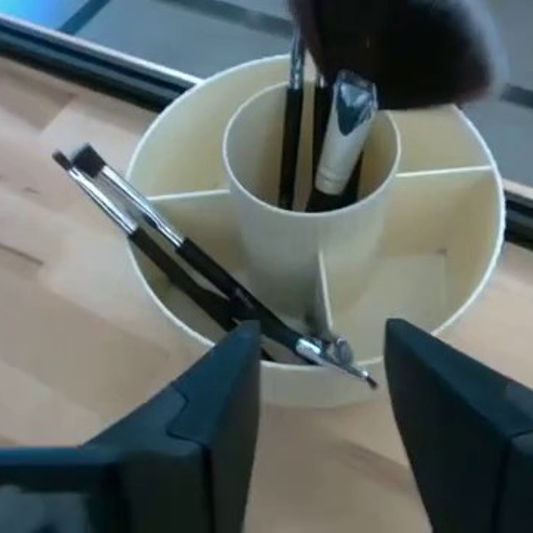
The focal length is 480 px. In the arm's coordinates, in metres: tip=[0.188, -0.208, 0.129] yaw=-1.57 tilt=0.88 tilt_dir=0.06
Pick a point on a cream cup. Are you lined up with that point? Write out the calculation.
Cream cup: at (316, 249)
Spot straight below the gripper: (328, 444)
Gap right in the picture: about -0.003 m
Gap up in the picture: about 0.050 m
Picture right, in the arm's axes = (cos(yaw), sin(yaw)) = (cos(-1.57), sin(-1.57)) = (0.001, -1.000)
Picture up, in the arm's axes = (-sin(yaw), cos(yaw)) = (1.000, 0.001)
Move = gap right * picture right + gap up * picture up = -0.003 * (0.001, -1.000) + 0.050 * (1.000, 0.001) = (0.050, 0.003) m
Goal = tip + move = (0.188, -0.208) + (0.050, 0.003) = (0.238, -0.205) m
Length of the move = sqrt(0.050^2 + 0.003^2) = 0.050 m
Lined up (within 0.02 m)? 0.050 >= 0.02, so no
